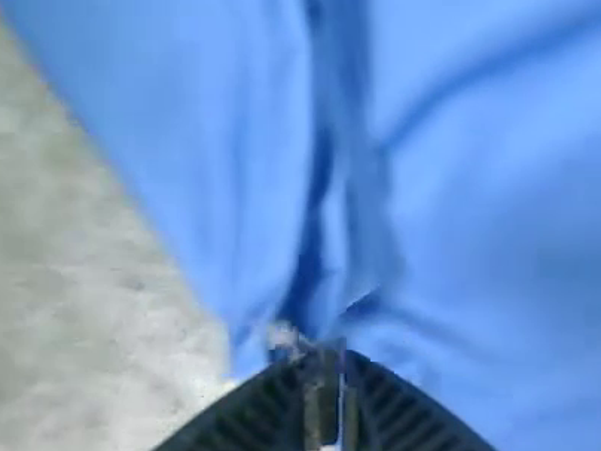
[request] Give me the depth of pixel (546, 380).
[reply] 19.2 centimetres
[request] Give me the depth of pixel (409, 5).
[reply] 15.4 centimetres
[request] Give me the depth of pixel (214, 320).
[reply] 19.8 centimetres
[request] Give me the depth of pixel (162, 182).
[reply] 18.1 centimetres
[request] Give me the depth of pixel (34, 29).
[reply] 16.9 centimetres
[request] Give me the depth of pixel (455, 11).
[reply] 15.3 centimetres
